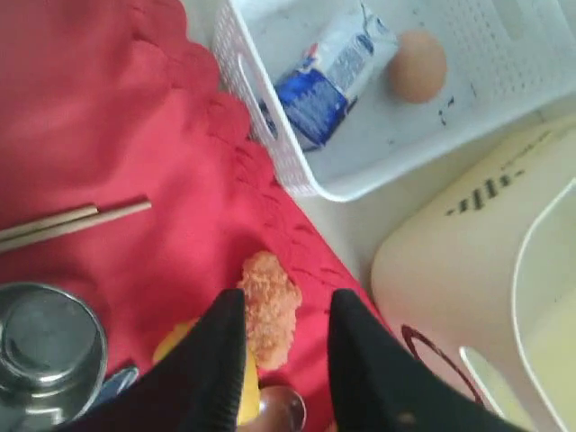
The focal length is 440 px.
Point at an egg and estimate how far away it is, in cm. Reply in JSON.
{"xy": [418, 66], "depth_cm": 32.9}
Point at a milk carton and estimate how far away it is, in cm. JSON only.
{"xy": [329, 73], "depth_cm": 27.4}
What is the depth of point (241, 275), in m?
0.293
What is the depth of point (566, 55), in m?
0.300
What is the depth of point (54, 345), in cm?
24.9
